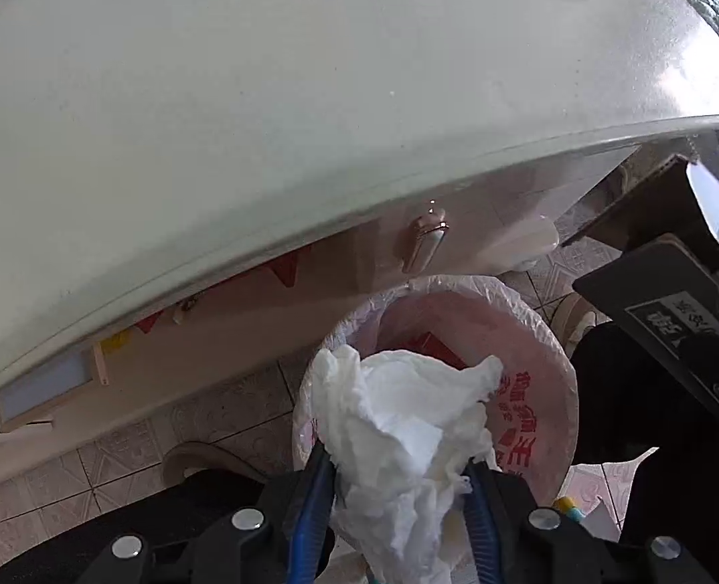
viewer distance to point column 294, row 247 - 145mm
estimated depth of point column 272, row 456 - 547mm
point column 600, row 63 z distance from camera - 152mm
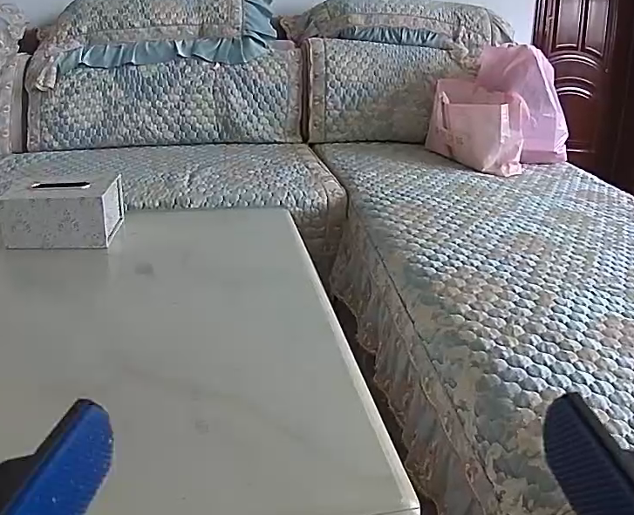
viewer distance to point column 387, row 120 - 1722mm
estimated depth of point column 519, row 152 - 1528mm
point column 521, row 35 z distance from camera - 2183mm
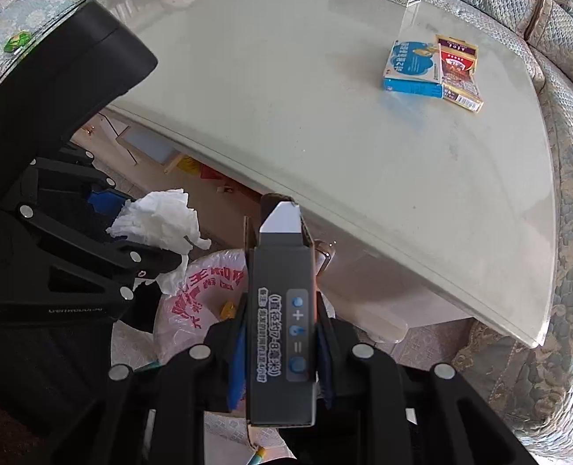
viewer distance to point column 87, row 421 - 41mm
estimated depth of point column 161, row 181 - 618mm
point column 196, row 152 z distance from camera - 215mm
